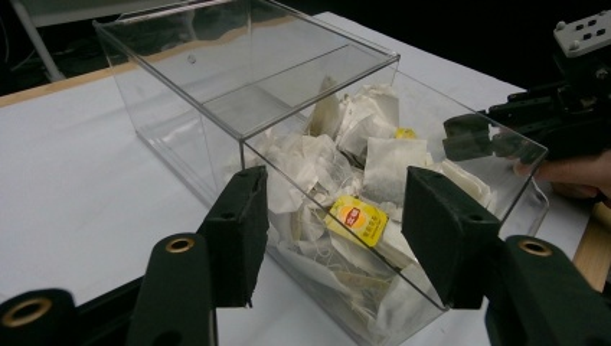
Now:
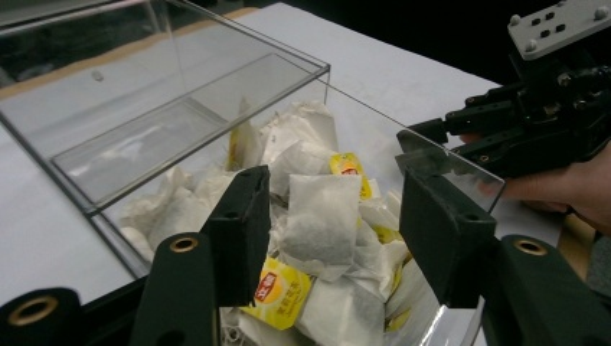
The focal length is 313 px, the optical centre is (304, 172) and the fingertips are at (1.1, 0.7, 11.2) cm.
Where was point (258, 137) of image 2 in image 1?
[338, 109]
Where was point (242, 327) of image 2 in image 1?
[334, 245]
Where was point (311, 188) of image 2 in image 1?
[385, 148]
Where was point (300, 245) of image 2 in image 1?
[377, 190]
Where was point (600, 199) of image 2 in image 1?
out of view
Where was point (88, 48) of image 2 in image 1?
[190, 34]
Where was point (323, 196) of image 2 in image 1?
[394, 155]
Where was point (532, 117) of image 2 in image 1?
[570, 108]
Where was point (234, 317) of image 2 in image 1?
[324, 240]
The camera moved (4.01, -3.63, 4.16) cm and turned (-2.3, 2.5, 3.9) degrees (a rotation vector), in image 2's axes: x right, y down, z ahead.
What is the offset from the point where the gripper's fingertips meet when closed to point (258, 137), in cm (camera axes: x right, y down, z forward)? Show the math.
Match in image 1: (338, 109)
Lens distortion: small
Without the rotation = (338, 109) rotated by (2.3, -2.5, -3.9) degrees = (320, 94)
Disparity in x = 320 - 258 = 62 px
Pixels from centre = 320 - 304 = 16 px
Depth = (focal length * move right - pixels from centre * move ahead) / disparity = (313 * 4.01 - 16 * 4.16) / 62 = (1255.13 - 66.56) / 62 = 1188.57 / 62 = 19.2 cm
Right of the camera = (x - centre x) * depth / focal length = (258 - 304) * 19.2 / 313 = -2.8 cm
Down from the camera = (y - centre y) * depth / focal length = (137 - 172) * 19.2 / 313 = -2.1 cm
Offset = (right, down, depth) - fingertips = (-2.8, -2.1, 19.2) - (1.1, 0.7, 11.2) = (-3.9, -2.8, 8.0) cm
Between the fingers? no
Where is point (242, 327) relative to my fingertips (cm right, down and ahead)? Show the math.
Match in image 1: (334, 245)
Lens distortion: small
Without the rotation = (334, 245) rotated by (2.3, -2.5, -3.9) degrees = (324, 230)
Disparity in y = 230 - 327 = -97 px
Pixels from centre = 230 - 172 = 58 px
Depth = (focal length * move down - pixels from centre * move ahead) / disparity = (313 * (-3.63) - 58 * 4.16) / (-97) = (-1136.19 - 241.28) / (-97) = -1377.47 / (-97) = 14.2 cm
Right of the camera = (x - centre x) * depth / focal length = (242 - 304) * 14.2 / 313 = -2.8 cm
Down from the camera = (y - centre y) * depth / focal length = (327 - 172) * 14.2 / 313 = 7.0 cm
Offset = (right, down, depth) - fingertips = (-2.8, 7.0, 14.2) - (1.1, 0.7, 11.2) = (-3.9, 6.3, 3.0) cm
Between the fingers? no
